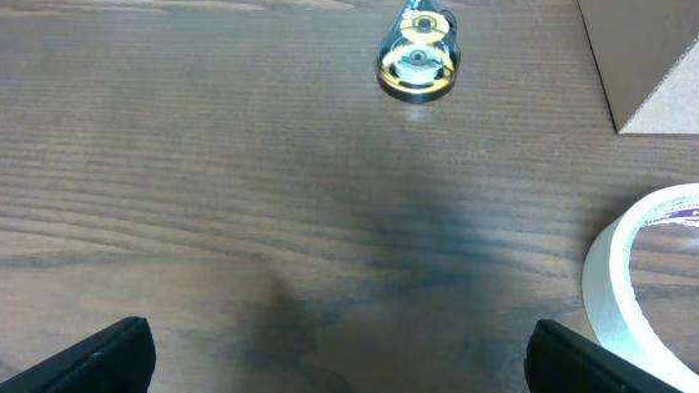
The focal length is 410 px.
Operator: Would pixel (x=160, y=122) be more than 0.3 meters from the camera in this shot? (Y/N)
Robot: N
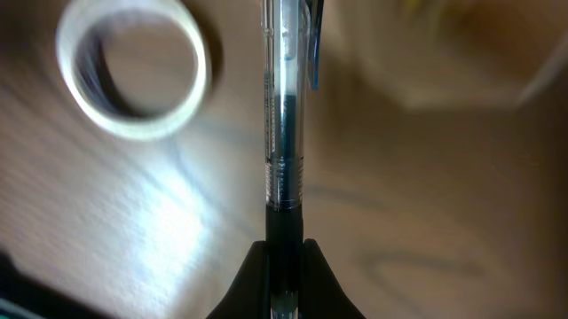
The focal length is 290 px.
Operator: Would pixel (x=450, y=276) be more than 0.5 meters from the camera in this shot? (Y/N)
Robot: N
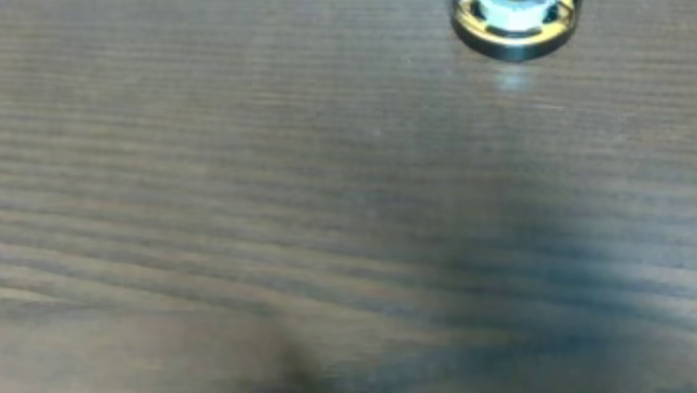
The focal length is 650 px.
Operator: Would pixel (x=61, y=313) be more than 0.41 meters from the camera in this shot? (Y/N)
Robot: N
